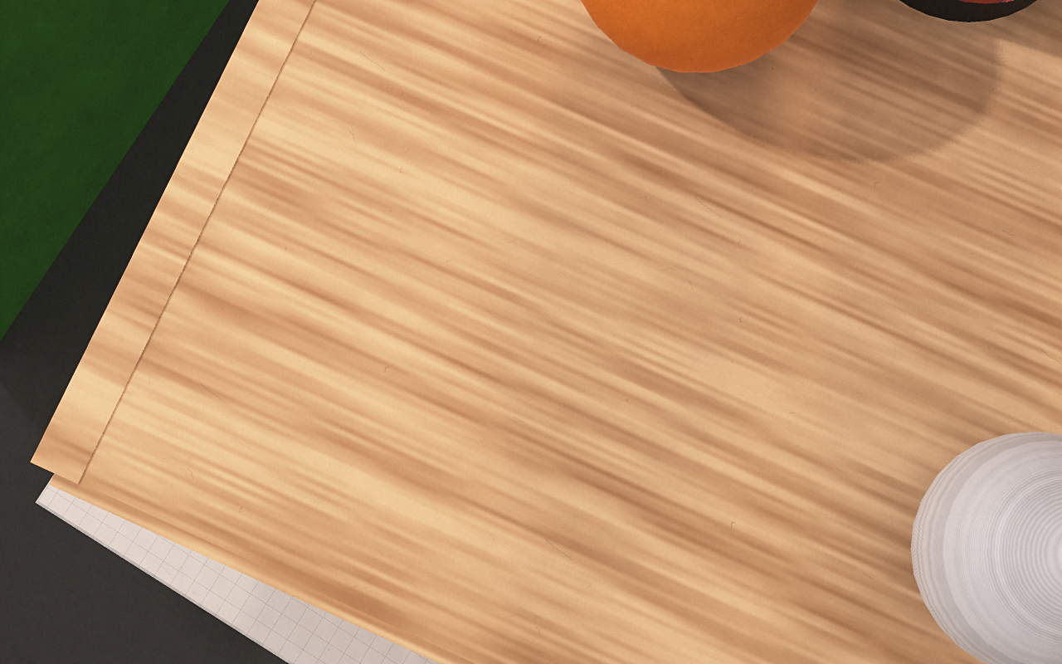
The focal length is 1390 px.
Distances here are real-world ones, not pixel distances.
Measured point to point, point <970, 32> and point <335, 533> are 234 mm apart.
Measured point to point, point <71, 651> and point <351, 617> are 1122 mm apart.
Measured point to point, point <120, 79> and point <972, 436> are 1134 mm apart.
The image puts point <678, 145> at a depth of 401 mm.
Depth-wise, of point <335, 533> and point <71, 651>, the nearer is point <335, 533>.
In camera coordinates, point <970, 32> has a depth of 406 mm.
